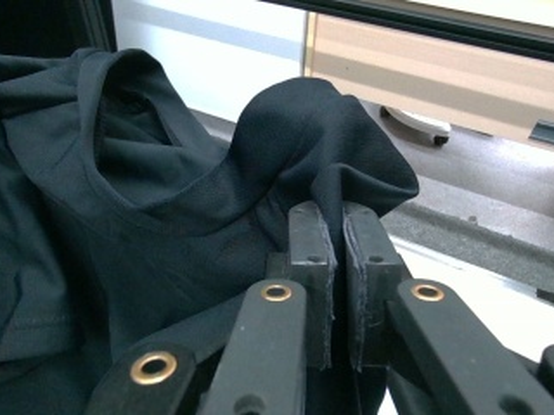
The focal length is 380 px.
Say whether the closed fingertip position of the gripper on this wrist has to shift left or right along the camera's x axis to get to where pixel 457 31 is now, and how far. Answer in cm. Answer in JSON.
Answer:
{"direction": "right", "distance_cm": 39.7}

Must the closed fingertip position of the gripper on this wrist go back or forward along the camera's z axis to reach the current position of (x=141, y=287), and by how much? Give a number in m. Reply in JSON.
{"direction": "forward", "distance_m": 0.052}

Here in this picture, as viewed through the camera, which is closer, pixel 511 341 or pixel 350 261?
pixel 350 261

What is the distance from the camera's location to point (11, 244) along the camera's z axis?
17.4cm

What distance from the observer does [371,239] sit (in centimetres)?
8.6

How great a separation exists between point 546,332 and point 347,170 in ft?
1.294

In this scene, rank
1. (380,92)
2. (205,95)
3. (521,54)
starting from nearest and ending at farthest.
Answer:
(521,54), (380,92), (205,95)

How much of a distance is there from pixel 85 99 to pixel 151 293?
0.084m

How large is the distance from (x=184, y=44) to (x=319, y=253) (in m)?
1.664

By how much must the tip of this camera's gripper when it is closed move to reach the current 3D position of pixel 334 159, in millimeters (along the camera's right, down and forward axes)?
(4, -21, 3)

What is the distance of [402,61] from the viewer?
4.047 ft

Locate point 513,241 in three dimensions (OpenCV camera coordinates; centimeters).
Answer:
(84.7, 12.1, 130.0)

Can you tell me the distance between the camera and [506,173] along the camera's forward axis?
1602mm

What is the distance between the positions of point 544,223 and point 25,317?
1.652 metres

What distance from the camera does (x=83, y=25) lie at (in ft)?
4.229

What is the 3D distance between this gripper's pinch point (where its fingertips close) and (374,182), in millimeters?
23

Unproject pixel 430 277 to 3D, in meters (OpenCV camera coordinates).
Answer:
(0.176, 0.080, 0.422)

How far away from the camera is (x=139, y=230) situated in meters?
0.145

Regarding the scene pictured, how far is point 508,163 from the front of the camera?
166.1cm

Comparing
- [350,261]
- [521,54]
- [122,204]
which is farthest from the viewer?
[521,54]

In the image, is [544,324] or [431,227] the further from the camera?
[431,227]

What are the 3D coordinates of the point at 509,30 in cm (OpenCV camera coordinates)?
(51.3, -39.1, 79.7)

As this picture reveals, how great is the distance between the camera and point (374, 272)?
0.248 ft

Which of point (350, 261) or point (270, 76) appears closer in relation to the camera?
point (350, 261)

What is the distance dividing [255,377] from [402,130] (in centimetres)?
193.6

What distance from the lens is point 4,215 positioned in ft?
0.569
